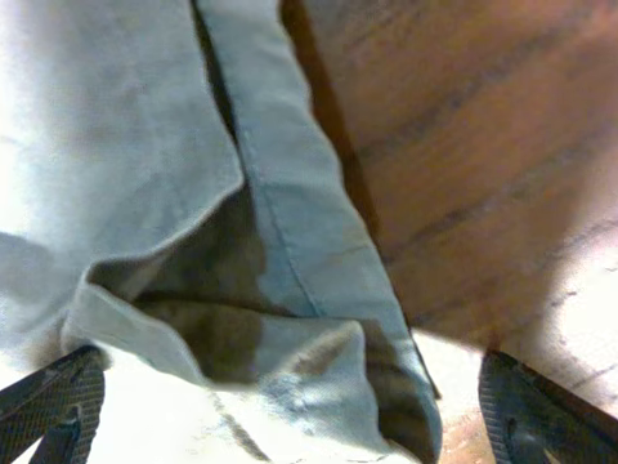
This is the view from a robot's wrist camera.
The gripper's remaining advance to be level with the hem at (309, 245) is 0.5 cm.
